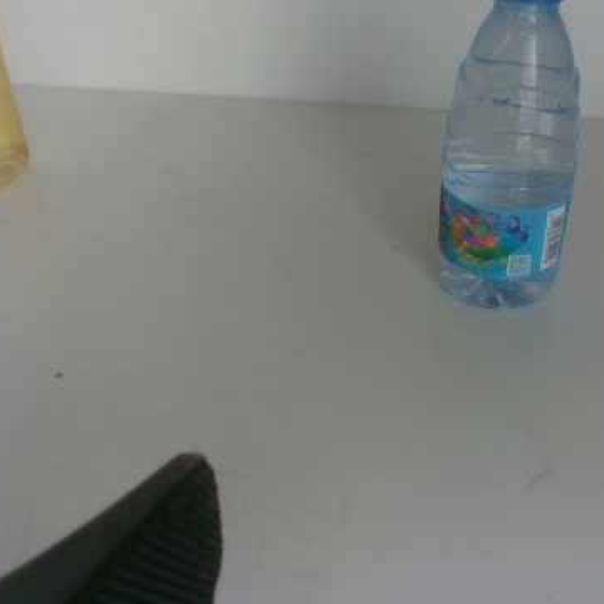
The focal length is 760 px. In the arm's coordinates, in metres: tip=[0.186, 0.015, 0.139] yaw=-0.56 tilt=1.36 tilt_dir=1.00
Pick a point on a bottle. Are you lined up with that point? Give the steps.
Bottle: pixel (515, 109)
Going straight down, the gripper lands: below the image
Offset right in the image ≈ 0.039 m
Offset up in the image ≈ 0.245 m
Image right, in the arm's axes = (cos(yaw), sin(yaw)) = (cos(-0.56), sin(-0.56)) = (0.847, -0.531)
Image up, in the arm's axes = (-sin(yaw), cos(yaw)) = (0.531, 0.847)
Move = offset right × image right + offset up × image up = 0.039 × (0.847, -0.531) + 0.245 × (0.531, 0.847) = (0.163, 0.187) m
Target = tip + move = (0.186, 0.015) + (0.163, 0.187) = (0.349, 0.202) m
Length of the move = √(0.163² + 0.187²) = 0.248 m
Lined up (within 0.02 m)? 0.248 ≥ 0.02, so no
